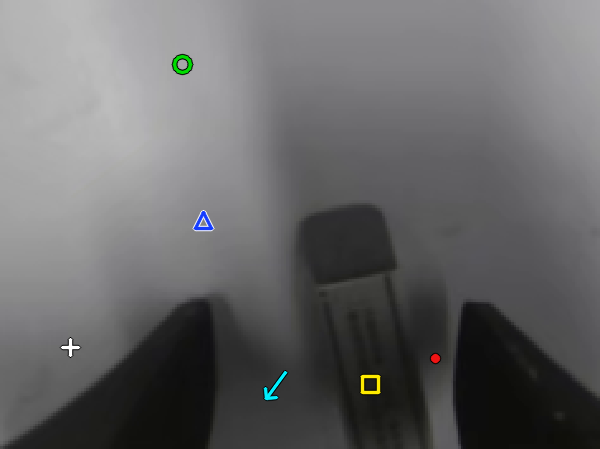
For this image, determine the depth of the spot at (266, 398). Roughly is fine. 13 centimetres.
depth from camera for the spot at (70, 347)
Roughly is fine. 12 centimetres.
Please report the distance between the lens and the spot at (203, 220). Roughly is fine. 12 centimetres.
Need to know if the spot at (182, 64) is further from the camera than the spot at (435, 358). Nope.
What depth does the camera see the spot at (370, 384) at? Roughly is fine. 12 centimetres.
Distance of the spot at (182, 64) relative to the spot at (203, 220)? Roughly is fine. 3 centimetres.
